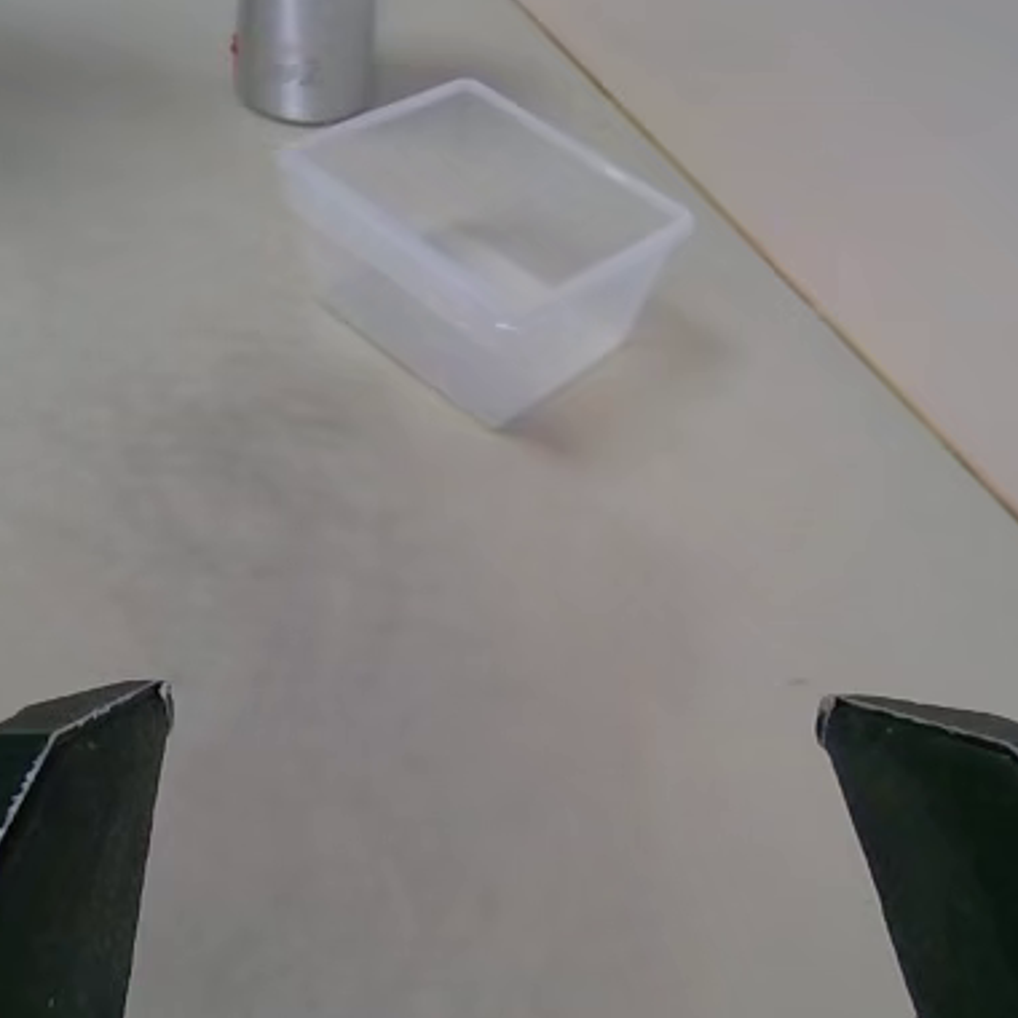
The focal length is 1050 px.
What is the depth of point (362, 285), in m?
0.297
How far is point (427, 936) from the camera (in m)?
0.201
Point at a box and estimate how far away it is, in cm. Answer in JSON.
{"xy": [486, 239], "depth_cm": 33.6}
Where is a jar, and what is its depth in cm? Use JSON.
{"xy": [306, 44], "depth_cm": 35.9}
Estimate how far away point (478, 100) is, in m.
0.316
